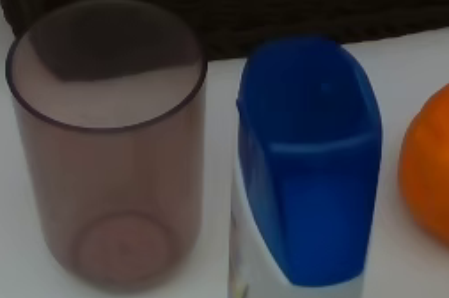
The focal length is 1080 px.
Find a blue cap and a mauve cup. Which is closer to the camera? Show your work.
Blue cap: pixel (307, 101), depth ≈ 26.4 cm
Mauve cup: pixel (105, 75), depth ≈ 40.9 cm
Comparison: 26.4 < 40.9
Closer: blue cap
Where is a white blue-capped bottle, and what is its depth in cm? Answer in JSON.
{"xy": [307, 160], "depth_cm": 25.4}
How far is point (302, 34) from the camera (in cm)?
51.9
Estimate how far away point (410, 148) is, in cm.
43.4
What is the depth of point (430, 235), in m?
0.456
